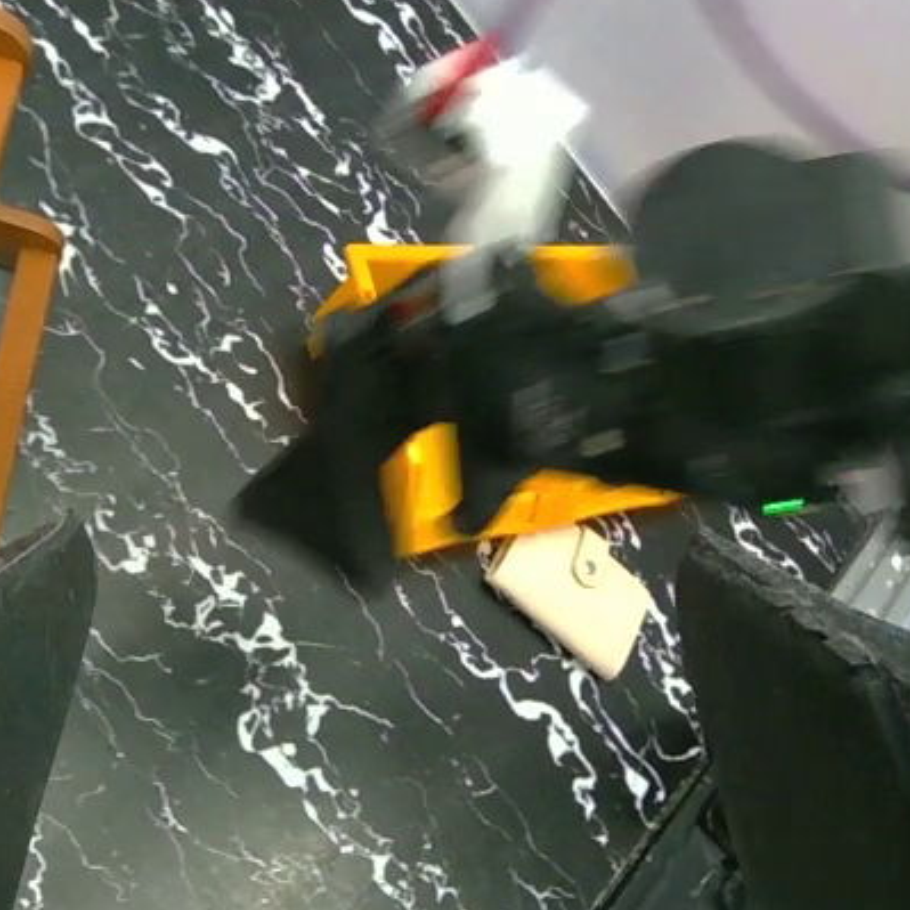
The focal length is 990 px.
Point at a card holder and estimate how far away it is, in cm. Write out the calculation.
Position in the image: (575, 591)
Endpoints: (516, 538), (637, 639)
Size in pixels = sqrt((637 - 516)^2 + (639 - 538)^2) = 158 px
Actual size: about 10.5 cm
Distance = focal length * actual size / size in pixels = 990 * 10.5 / 158 = 65.8 cm
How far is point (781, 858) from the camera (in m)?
0.100
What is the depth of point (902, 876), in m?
0.076
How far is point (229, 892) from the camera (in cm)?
48.0
